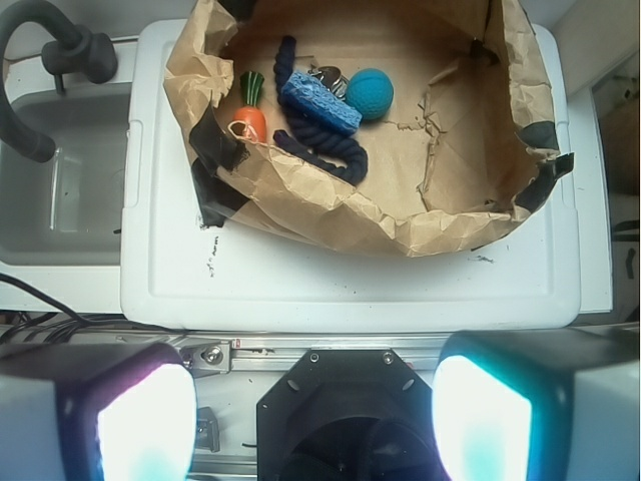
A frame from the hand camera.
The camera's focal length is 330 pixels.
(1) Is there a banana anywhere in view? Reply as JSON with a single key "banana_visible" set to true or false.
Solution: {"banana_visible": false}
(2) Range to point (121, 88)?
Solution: 34.9 cm or so.
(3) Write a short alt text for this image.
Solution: Top-down view of a crumpled brown paper container with small colourful objects inside, next to a sink.
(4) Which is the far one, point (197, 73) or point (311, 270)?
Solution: It would be point (311, 270).
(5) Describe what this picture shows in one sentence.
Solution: Seen from above, an open brown paper bag holding a few small items, including a blue ball and an orange carrot-shaped object, sits on a white plastic surface beside a grey sink, with two glowing gripper parts at the bottom of the view.
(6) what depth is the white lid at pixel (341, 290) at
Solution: Looks like 28.9 cm.
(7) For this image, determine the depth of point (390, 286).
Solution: Roughly 28.9 cm.
